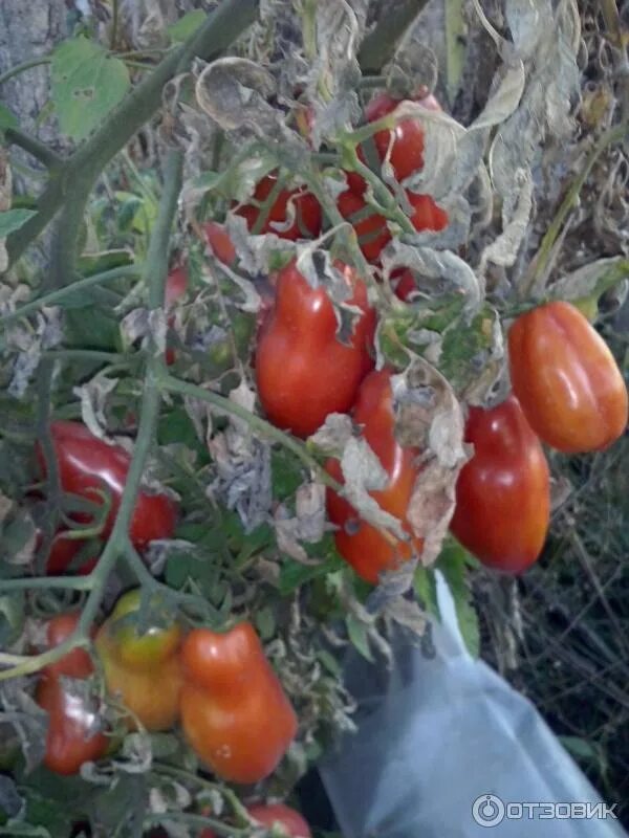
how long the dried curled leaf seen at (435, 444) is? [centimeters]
Approximately 7.7 cm.
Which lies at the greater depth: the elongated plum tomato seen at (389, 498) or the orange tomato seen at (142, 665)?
I think the orange tomato.
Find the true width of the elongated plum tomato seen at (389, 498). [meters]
0.034 m, roughly.
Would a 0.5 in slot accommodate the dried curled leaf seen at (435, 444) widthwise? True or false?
False.
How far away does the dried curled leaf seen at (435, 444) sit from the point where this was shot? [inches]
23.6 in, roughly.
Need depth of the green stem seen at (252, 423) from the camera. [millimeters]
Maybe 625 mm.
